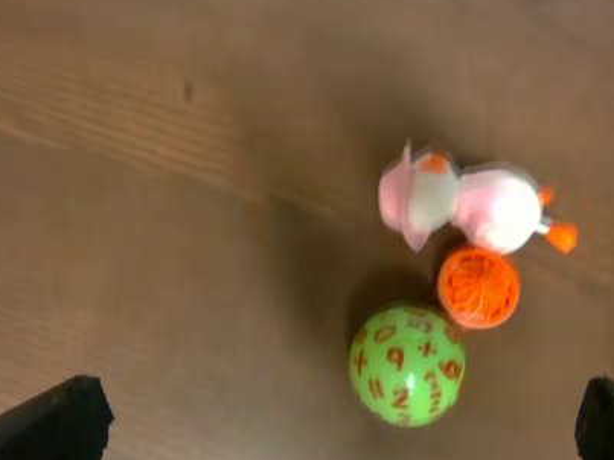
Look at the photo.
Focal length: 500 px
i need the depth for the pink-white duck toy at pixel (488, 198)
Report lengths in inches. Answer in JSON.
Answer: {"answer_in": 12.2}
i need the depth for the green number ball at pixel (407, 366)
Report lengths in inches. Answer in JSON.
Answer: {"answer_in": 10.0}
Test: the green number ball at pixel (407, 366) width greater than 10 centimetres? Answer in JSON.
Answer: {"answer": false}
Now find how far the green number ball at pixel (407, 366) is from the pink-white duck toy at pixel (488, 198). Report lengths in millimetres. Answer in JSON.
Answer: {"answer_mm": 121}
